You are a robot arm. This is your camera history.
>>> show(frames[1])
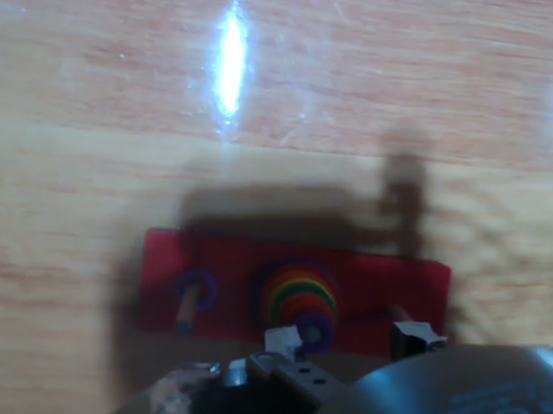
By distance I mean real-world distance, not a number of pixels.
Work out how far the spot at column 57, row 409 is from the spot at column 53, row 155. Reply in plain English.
The actual distance between the spot at column 57, row 409 and the spot at column 53, row 155 is close to 15.3 centimetres.

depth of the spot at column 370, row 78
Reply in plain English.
The depth of the spot at column 370, row 78 is 32.4 centimetres.

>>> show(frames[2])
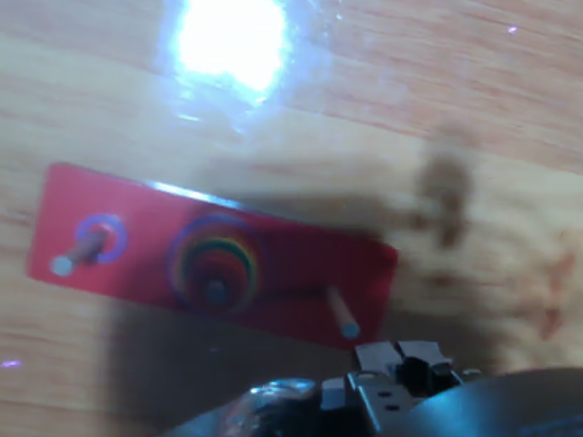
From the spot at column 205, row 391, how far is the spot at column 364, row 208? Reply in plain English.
As the crow flies, the spot at column 205, row 391 to the spot at column 364, row 208 is 14.0 centimetres.

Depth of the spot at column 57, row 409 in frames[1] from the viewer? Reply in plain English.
The picture puts the spot at column 57, row 409 in frames[1] at a depth of 33.1 centimetres.

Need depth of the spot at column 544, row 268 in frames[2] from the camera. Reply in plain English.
The camera is separated from the spot at column 544, row 268 in frames[2] by 37.0 centimetres.

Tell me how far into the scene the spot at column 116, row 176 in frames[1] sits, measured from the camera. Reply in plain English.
The distance between the camera and the spot at column 116, row 176 in frames[1] comes out to 31.7 centimetres.

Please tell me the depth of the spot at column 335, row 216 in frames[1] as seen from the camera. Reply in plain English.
The z-distance from the camera to the spot at column 335, row 216 in frames[1] is 33.3 centimetres.

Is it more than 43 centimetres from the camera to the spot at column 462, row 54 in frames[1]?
Nope

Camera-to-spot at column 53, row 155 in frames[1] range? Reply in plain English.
The spot at column 53, row 155 in frames[1] is at a depth of 31.2 centimetres.

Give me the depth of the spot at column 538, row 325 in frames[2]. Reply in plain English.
The range from the camera to the spot at column 538, row 325 in frames[2] is 37.5 centimetres.

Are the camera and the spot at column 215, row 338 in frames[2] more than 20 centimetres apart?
Yep

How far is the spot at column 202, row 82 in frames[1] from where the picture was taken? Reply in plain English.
The z-distance from the camera to the spot at column 202, row 82 in frames[1] is 31.5 centimetres.

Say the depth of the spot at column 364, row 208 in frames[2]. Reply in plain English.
The picture puts the spot at column 364, row 208 in frames[2] at a depth of 36.3 centimetres.

